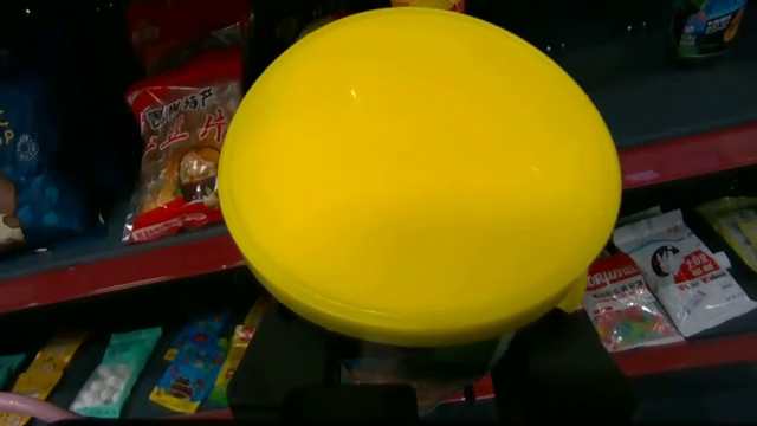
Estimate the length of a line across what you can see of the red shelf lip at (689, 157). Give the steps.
True size ≈ 3.8 cm
Opposite edges: (686, 138), (693, 175)
Apparent size = √((693 - 686)² + (175 - 138)²) = 38 px
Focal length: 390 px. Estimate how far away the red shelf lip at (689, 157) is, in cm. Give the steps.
Distance from the camera = focal length · true size / apparent size = 390 · 3.8 / 38 = 39.0 cm
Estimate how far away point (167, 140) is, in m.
0.512
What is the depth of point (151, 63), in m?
0.601
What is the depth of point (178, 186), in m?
0.487
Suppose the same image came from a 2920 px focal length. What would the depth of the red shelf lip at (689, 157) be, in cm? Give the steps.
Distance from the camera = focal length · true size / apparent size = 2920 · 3.8 / 38 = 292.0 cm
